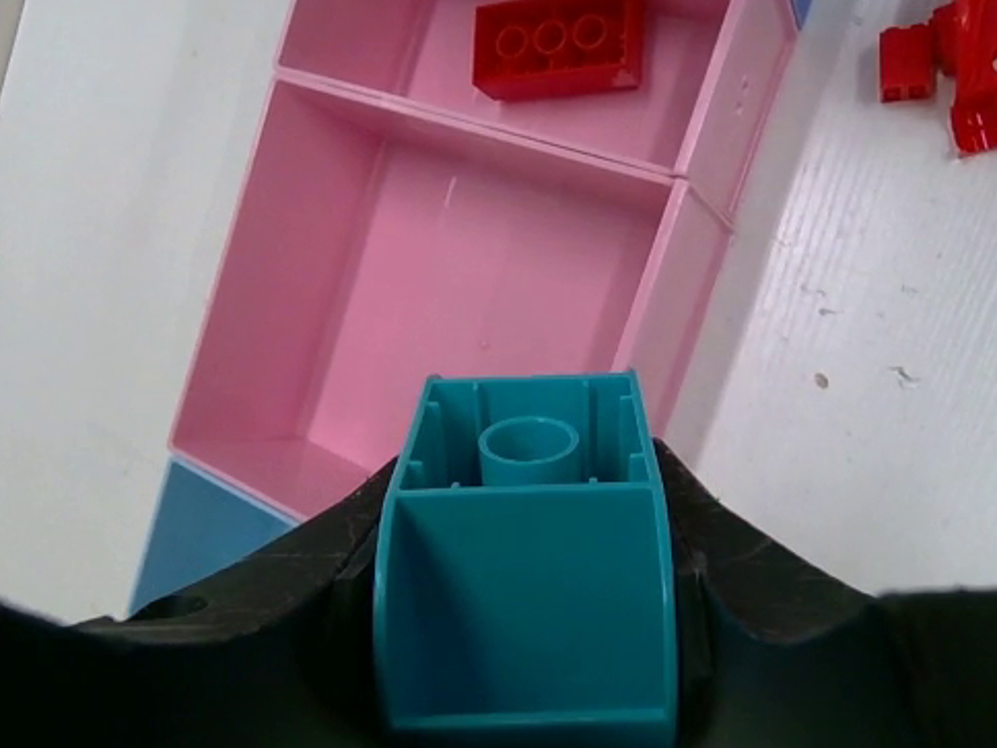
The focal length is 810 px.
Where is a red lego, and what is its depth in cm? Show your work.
Location: (567, 44)
Opposite edges: (473, 51), (643, 34)
Size in the image = sqrt((643 - 473)**2 + (51 - 34)**2) = 171 px
True size ~ 6.7 cm
Depth = focal length * true size / size in the image = 810 * 6.7 / 171 = 31.7 cm
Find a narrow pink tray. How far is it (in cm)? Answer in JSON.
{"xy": [410, 242], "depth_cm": 35.0}
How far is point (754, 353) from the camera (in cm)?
29.6
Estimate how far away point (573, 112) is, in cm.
32.3
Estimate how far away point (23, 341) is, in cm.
44.8
